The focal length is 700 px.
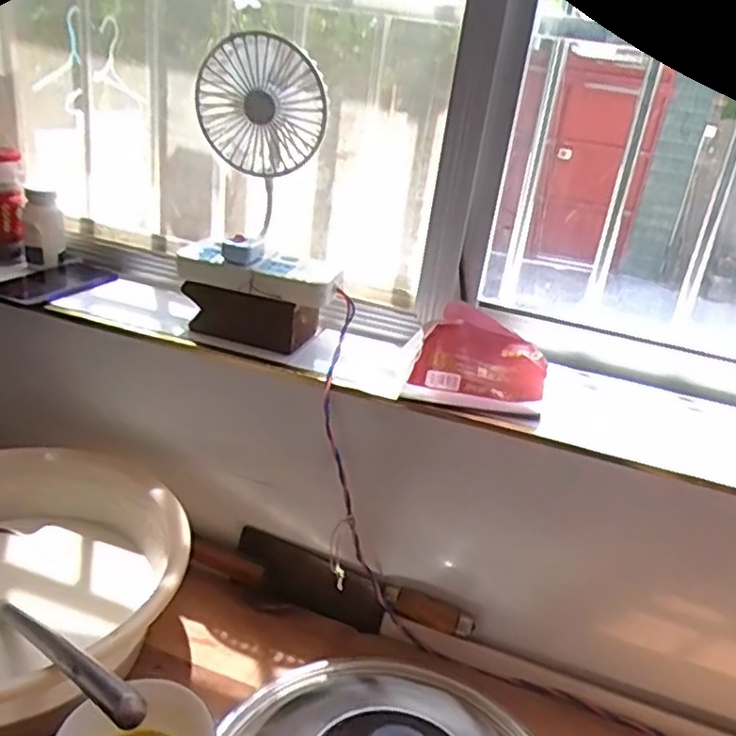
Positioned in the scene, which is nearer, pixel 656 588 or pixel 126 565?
pixel 126 565

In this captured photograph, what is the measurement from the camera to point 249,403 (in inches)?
34.97

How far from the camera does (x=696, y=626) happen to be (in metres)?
0.898

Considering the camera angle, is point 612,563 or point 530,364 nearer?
point 530,364

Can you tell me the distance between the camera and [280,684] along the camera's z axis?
72.8 centimetres

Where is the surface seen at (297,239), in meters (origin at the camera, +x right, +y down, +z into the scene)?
(-0.086, -0.158, 0.864)

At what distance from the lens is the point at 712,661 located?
850 millimetres

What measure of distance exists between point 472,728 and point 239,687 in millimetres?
249

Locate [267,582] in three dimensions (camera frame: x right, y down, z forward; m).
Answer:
(-0.118, 0.252, 0.830)

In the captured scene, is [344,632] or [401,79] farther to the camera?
[401,79]

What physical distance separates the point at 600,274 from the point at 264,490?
0.519m

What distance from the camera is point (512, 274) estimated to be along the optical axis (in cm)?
99.1

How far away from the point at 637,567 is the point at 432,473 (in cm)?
29.5

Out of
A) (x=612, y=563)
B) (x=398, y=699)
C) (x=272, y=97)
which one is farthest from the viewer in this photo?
(x=612, y=563)

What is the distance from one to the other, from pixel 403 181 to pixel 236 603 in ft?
1.883

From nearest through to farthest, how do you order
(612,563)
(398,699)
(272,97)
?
(398,699) < (272,97) < (612,563)

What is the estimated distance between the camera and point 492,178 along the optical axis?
791mm

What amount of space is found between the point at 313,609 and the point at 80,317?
18.43 inches

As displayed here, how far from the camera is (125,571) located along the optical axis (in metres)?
0.801

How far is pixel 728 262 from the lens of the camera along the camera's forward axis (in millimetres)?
896

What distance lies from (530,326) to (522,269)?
13.6 cm

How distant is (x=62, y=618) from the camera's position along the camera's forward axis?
0.738 meters

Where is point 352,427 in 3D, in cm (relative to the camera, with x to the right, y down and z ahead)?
(-1.7, 6.6, 77.3)
